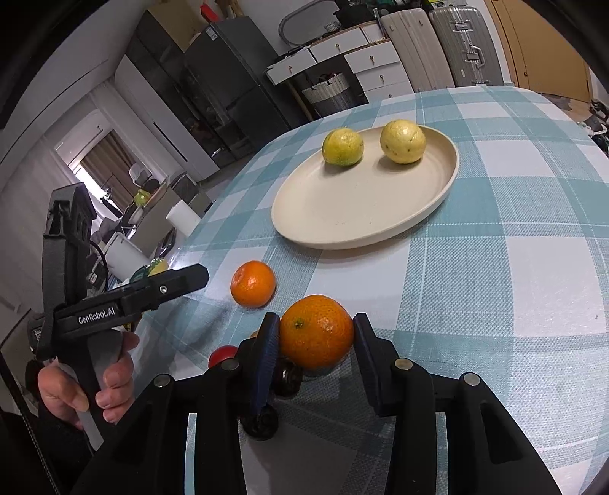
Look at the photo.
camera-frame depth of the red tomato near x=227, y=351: 15.1 centimetres
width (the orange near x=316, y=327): 3.8 centimetres
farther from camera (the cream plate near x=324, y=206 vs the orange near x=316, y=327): the cream plate
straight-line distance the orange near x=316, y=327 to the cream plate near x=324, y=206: 16.3 centimetres
